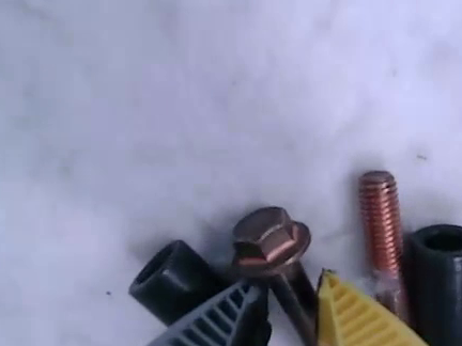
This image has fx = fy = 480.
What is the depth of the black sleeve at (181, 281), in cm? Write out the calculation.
Physical size ~ 1.7 cm
Edges: (152, 313), (202, 259)
Size in the image = sqrt((202 - 152)**2 + (313 - 259)**2) = 74 px
Distance = focal length * physical size / size in the image = 480 * 1.7 / 74 = 11.0 cm
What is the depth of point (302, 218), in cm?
12.4
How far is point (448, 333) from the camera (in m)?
0.120
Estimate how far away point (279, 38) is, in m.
0.109
